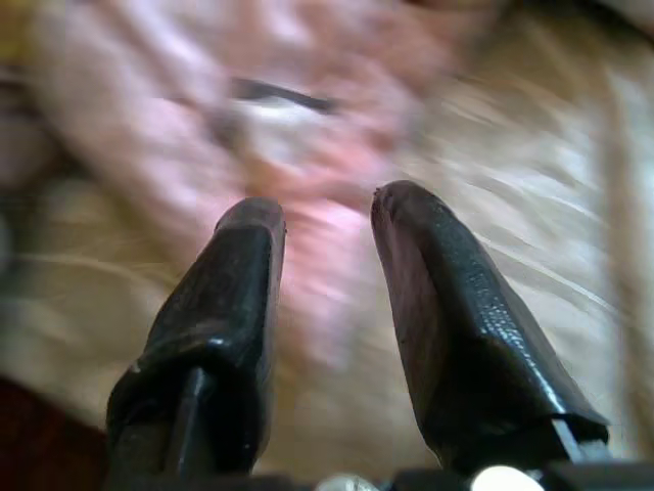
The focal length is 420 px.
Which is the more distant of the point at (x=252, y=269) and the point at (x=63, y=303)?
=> The point at (x=63, y=303).
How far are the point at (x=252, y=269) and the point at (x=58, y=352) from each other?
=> About 0.168 metres.
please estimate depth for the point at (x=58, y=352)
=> About 0.185 metres.
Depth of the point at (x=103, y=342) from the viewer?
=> About 0.177 metres.
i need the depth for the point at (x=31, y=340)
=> About 0.189 metres.
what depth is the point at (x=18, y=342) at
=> About 0.191 metres.
